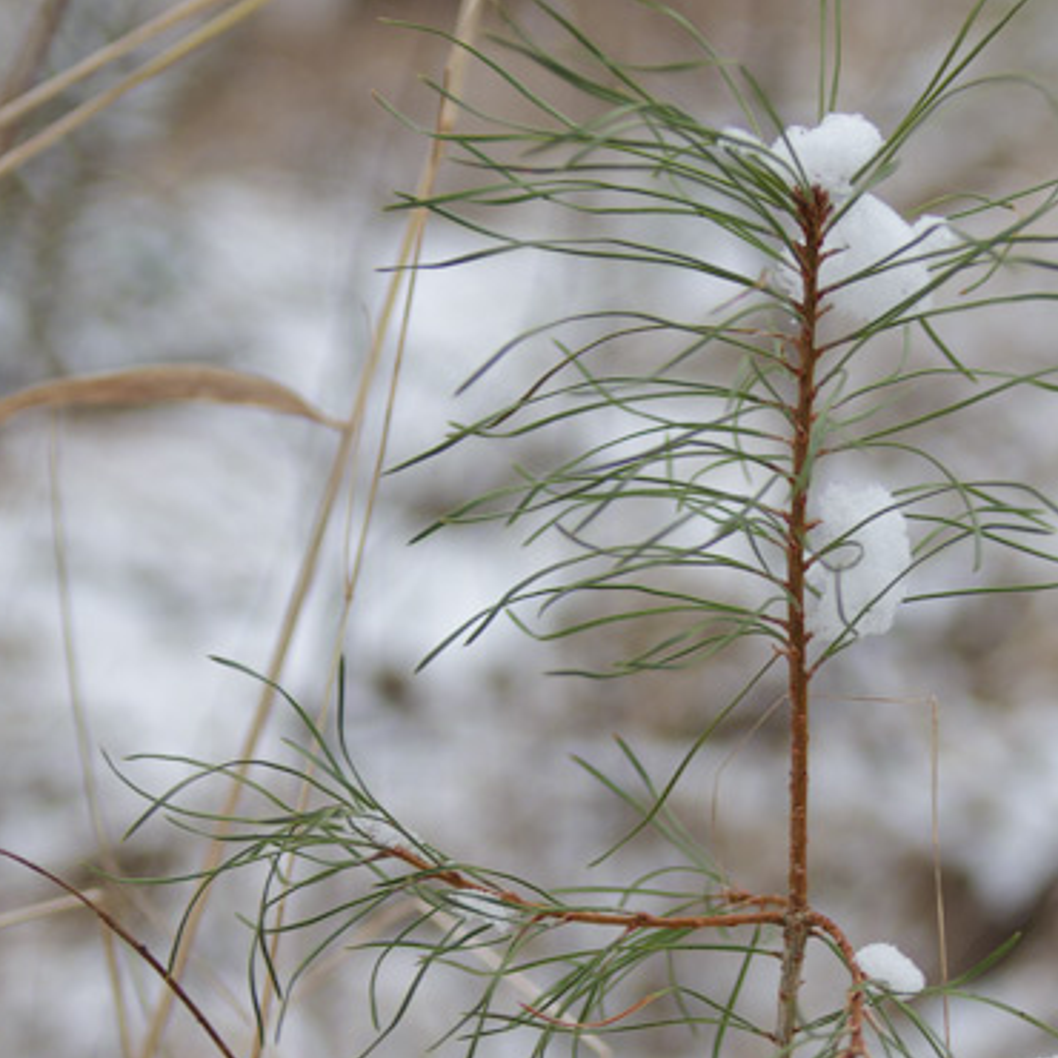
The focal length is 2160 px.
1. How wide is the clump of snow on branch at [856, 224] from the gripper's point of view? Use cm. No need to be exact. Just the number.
3
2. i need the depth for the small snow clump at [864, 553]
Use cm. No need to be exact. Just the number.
37
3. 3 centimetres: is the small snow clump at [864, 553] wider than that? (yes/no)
no
